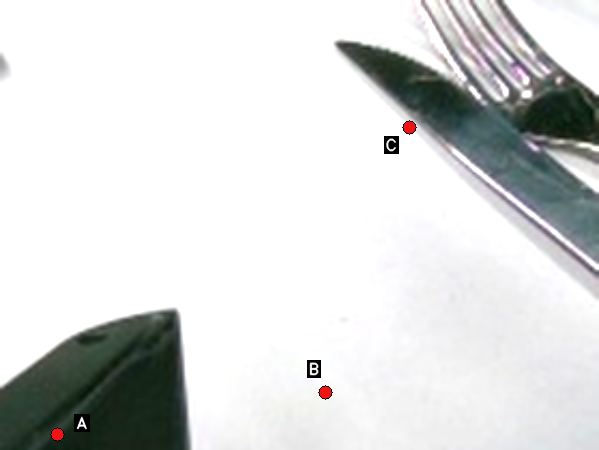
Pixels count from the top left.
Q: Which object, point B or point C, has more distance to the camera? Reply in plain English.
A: In terms of distance to the camera, between point B and point C the larger belongs to point C.
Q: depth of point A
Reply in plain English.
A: In camera coordinates, point A has a depth of 64mm.
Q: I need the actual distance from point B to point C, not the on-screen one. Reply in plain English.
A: distance from point B to point C is roughly 67mm
